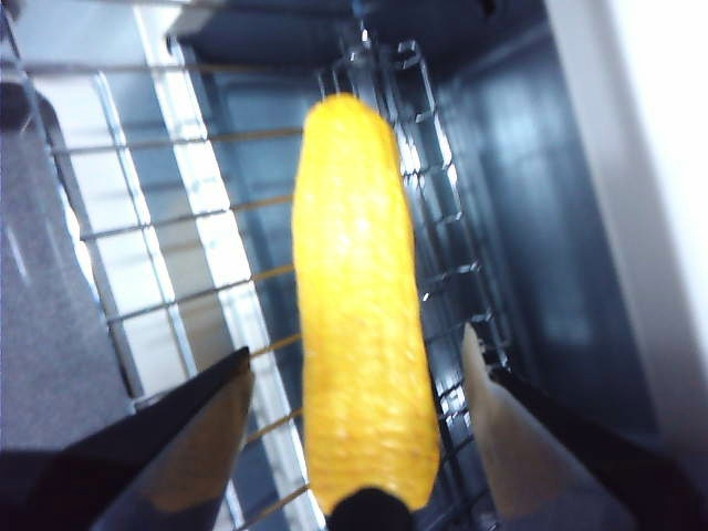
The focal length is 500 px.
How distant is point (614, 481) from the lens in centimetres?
7.1

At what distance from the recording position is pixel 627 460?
79 millimetres

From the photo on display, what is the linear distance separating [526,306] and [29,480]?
26.2 cm

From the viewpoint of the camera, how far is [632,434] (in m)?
0.267

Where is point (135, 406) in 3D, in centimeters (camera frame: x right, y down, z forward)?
(-9.0, 5.7, 19.9)

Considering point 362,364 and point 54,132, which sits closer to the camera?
point 362,364

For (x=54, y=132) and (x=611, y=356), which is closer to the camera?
(x=54, y=132)

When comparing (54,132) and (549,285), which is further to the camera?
(549,285)

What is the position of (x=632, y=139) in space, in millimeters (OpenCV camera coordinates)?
(41, -19, 77)

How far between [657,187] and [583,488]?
48mm

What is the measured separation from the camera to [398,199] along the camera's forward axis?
0.460 feet

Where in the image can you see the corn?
(360, 333)

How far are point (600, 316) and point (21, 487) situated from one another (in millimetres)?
262

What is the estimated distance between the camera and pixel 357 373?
13.0cm

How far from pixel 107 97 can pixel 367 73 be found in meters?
0.121

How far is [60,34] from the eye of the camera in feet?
0.654

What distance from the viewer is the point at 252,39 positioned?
0.667 feet

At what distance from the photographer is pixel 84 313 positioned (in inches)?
7.79
